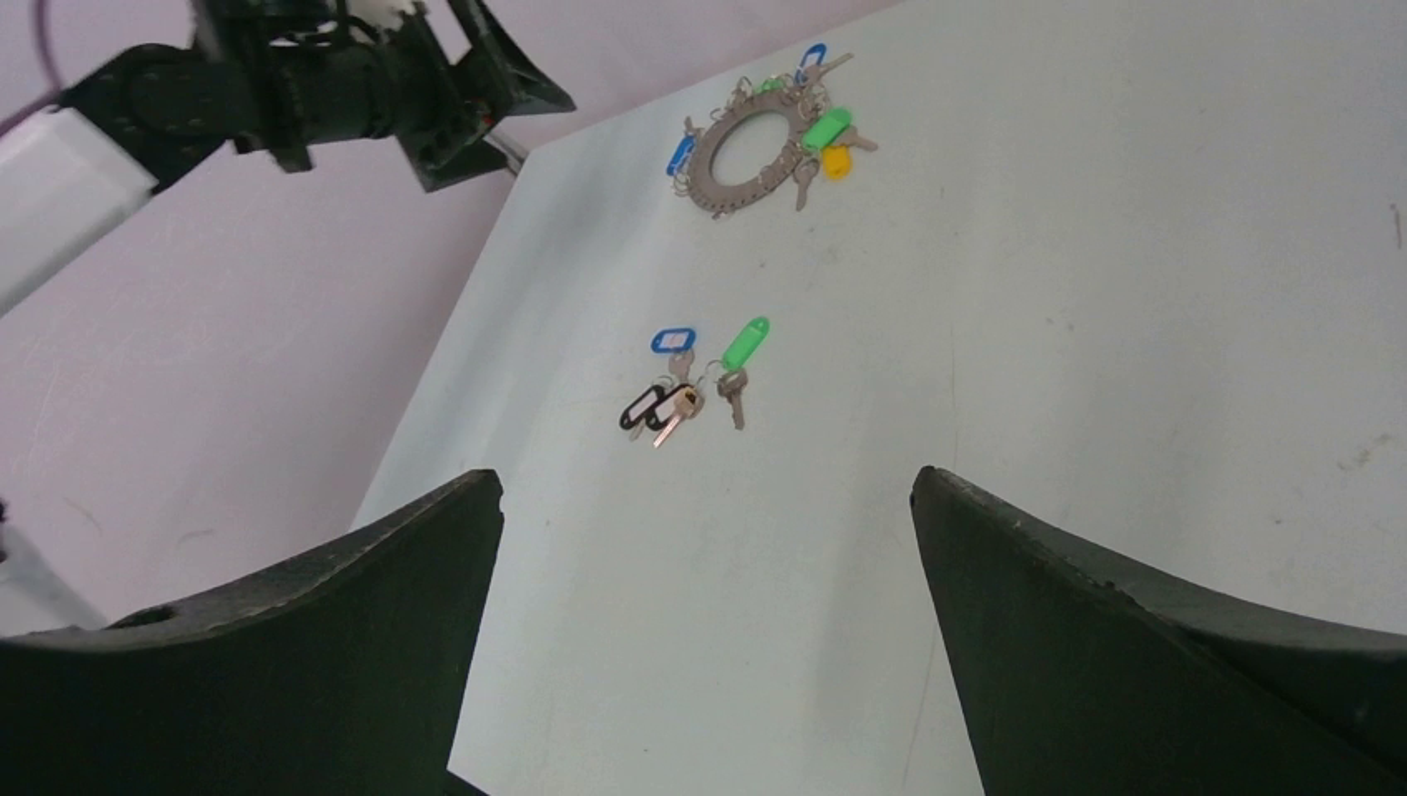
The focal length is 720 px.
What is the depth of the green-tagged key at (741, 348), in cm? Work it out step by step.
True size ≈ 4.9 cm
Endpoints: (725, 369), (766, 318)
Size in pixels = √((766 − 725)² + (369 − 318)²) = 65 px
Depth = focal length × true size / size in pixels = 720 × 4.9 / 65 = 54.3 cm
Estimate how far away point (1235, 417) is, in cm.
32.7
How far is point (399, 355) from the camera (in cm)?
91.4
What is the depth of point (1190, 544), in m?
0.315
